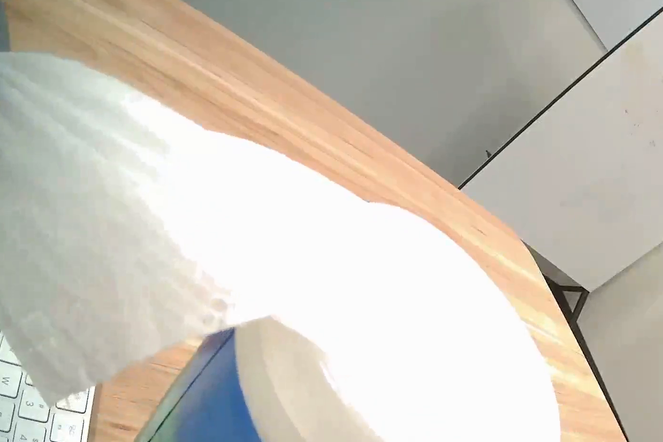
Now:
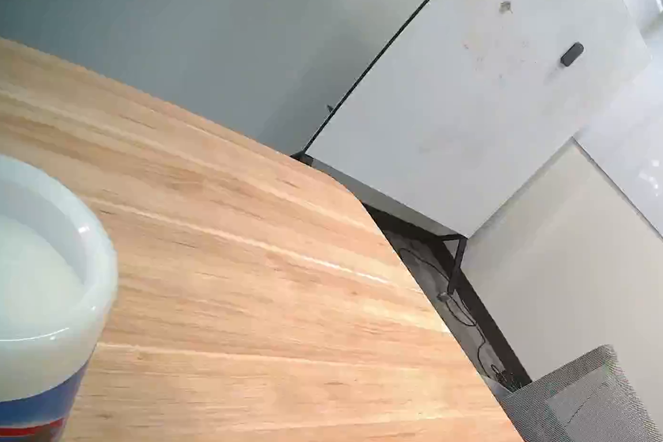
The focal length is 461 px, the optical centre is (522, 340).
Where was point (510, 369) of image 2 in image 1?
hidden
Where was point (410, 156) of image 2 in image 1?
[551, 208]
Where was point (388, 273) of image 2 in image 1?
[556, 330]
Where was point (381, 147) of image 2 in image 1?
[527, 197]
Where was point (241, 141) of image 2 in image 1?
[442, 184]
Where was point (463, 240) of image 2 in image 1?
[585, 294]
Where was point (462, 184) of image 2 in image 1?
[594, 240]
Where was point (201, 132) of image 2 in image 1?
[411, 170]
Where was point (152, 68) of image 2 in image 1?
[329, 88]
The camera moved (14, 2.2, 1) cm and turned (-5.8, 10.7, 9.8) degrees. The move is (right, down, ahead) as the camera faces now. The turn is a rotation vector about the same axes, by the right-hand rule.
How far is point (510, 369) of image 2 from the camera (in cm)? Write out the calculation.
Match in image 1: hidden, so can't triangulate
Estimated depth: about 293.9 cm
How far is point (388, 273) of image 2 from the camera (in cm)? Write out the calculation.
Match in image 1: (556, 330)
Lens distortion: small
With the camera's turn undone = (556, 330) rotated by (5.8, -10.7, -9.8) degrees = (464, 285)
Parallax in x = 464 - 388 = 76 px
Pixels from centre = 464 - 522 = -58 px
Depth = (focal length * move right - pixels from centre * move ahead) / parallax = (461 * 14 - (-58) * 1) / 76 = (6454 - (-58)) / 76 = 6512 / 76 = 85.7 cm
